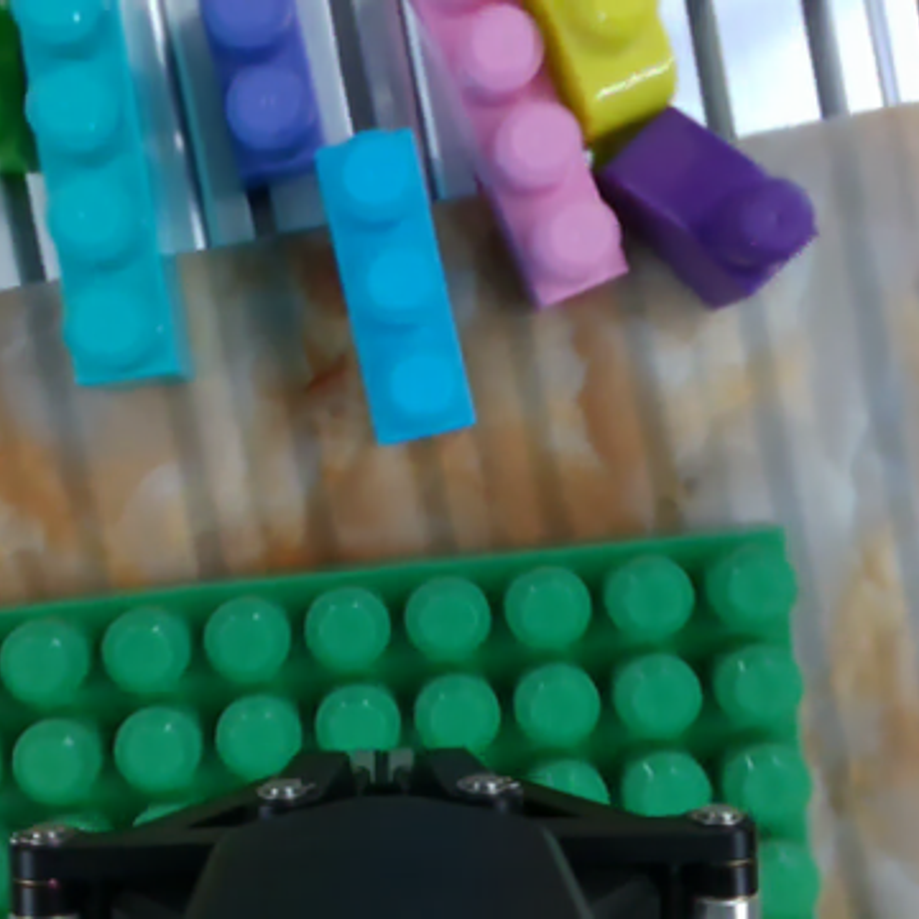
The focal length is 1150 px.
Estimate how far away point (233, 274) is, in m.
0.398
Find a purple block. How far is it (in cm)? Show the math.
Location: (723, 218)
Edges: (659, 254), (750, 160)
Size in pixels = √((750 − 659)² + (254 − 160)²) = 131 px
Actual size ≈ 4.1 cm
Depth = focal length × actual size ÷ size in pixels = 1150 × 4.1 ÷ 131 = 36.0 cm
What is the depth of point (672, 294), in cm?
40.2
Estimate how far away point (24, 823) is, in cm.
37.4
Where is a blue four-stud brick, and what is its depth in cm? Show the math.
Location: (371, 179)
Edges: (361, 137), (428, 436)
Size in pixels = √((428 − 361)² + (436 − 137)²) = 306 px
Actual size ≈ 9.2 cm
Depth = focal length × actual size ÷ size in pixels = 1150 × 9.2 ÷ 306 = 34.6 cm
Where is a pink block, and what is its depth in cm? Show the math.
Location: (560, 220)
Edges: (478, 154), (573, 116)
Size in pixels = √((573 − 478)² + (154 − 116)²) = 102 px
Actual size ≈ 3.2 cm
Depth = focal length × actual size ÷ size in pixels = 1150 × 3.2 ÷ 102 = 36.1 cm
